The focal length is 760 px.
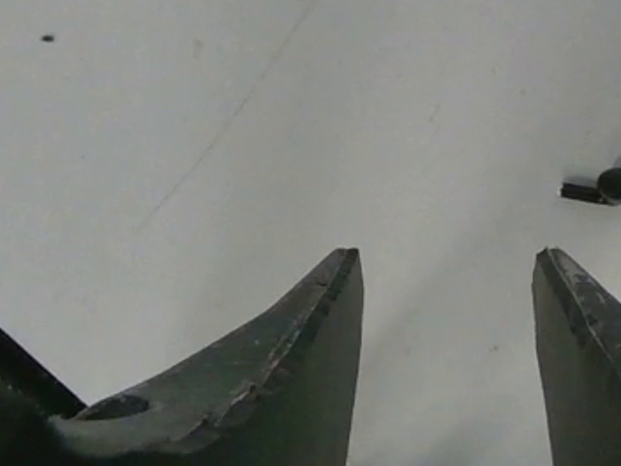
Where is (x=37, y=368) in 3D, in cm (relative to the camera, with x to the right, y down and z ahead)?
(-13.5, 6.8, 42.2)

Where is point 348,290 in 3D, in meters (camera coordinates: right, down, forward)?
(0.007, 0.010, 0.132)

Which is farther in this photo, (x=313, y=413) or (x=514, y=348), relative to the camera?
(x=514, y=348)

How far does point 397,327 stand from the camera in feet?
1.121

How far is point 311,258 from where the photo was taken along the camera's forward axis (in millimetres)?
346

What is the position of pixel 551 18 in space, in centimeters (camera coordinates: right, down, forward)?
(9.3, -8.3, 27.9)

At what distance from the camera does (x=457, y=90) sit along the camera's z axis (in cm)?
30.0

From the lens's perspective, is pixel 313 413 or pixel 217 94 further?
pixel 217 94

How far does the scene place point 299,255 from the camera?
0.348 metres

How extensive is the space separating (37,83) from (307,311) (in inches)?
11.63

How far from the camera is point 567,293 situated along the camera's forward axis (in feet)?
0.365

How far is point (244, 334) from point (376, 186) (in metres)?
0.228

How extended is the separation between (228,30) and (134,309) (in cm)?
14.4

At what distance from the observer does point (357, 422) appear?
0.364m

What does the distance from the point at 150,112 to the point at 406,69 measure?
0.389ft

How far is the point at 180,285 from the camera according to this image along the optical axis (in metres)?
0.374

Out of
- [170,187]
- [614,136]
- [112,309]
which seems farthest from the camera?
[112,309]

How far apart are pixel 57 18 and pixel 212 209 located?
0.108 meters

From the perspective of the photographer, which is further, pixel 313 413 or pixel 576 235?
pixel 576 235

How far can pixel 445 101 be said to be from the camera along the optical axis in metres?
0.303

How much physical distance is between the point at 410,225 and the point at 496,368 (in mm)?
75

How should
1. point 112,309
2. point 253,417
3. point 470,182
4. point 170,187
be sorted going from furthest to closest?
1. point 112,309
2. point 170,187
3. point 470,182
4. point 253,417

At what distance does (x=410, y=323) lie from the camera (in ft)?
1.113
